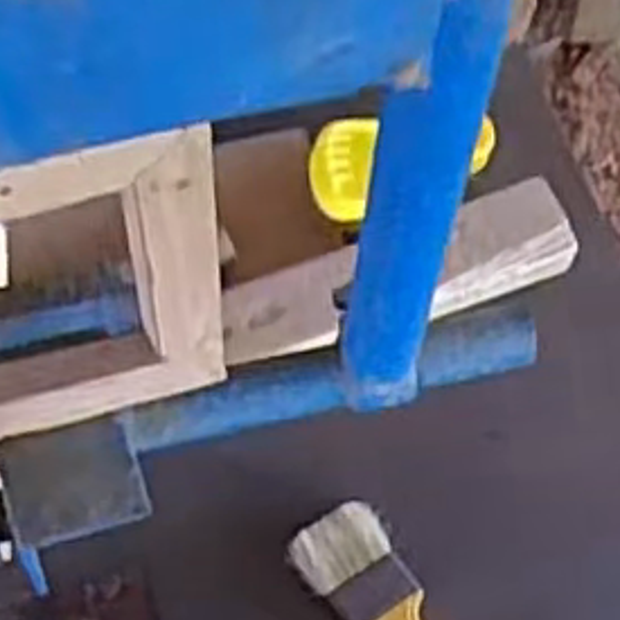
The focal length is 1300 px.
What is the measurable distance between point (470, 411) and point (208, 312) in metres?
0.322

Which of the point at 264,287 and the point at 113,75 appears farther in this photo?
the point at 264,287

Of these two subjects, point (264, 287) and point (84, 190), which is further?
point (264, 287)

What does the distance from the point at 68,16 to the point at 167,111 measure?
0.036 m

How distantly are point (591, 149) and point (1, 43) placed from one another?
5.290 feet

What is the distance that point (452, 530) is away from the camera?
0.732 metres

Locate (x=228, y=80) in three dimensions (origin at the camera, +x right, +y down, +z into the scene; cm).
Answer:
(-1.6, -4.4, 25.7)

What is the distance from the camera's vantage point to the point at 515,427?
750mm

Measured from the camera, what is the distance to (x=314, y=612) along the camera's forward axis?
0.701 metres

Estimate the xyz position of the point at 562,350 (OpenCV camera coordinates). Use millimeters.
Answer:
(147, 24, 760)

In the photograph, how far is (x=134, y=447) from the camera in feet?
1.625

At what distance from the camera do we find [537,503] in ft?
2.421

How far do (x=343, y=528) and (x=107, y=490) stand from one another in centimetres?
26.5

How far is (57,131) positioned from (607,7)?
1.617 meters

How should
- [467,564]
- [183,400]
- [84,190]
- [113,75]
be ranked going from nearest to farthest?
1. [113,75]
2. [84,190]
3. [183,400]
4. [467,564]

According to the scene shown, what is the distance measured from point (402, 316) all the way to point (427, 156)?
0.092m

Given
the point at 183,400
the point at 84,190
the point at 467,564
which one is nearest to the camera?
the point at 84,190

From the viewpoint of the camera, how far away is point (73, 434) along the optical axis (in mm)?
499

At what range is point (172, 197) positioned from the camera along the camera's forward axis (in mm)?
398

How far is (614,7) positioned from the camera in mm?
1788

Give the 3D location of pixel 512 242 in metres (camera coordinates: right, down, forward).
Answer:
(0.120, -0.040, 0.780)

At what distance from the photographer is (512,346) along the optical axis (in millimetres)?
532

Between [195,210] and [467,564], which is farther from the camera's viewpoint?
[467,564]
